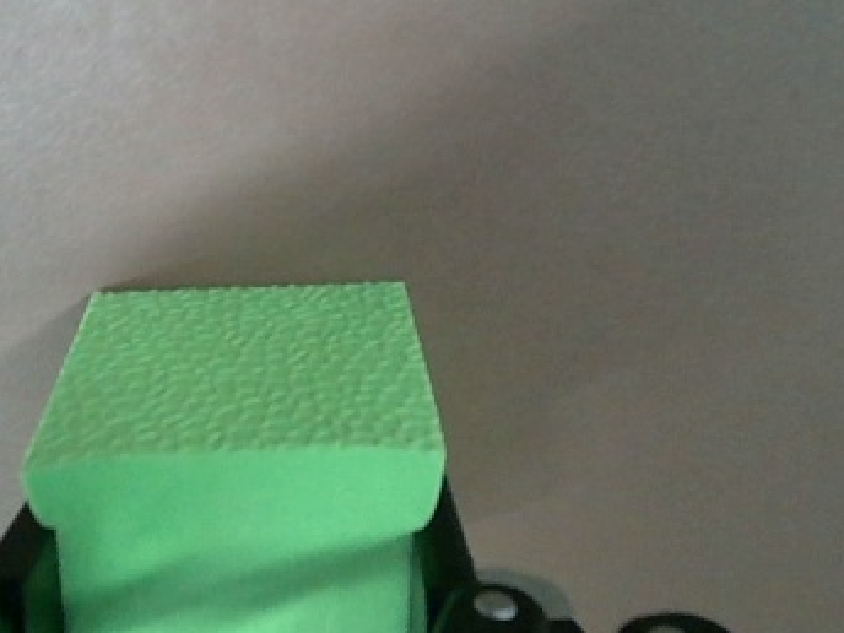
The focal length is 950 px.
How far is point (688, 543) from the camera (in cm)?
20.3
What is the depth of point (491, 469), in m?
0.20
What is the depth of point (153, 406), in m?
0.15
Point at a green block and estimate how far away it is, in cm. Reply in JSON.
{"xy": [234, 469], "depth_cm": 13.5}
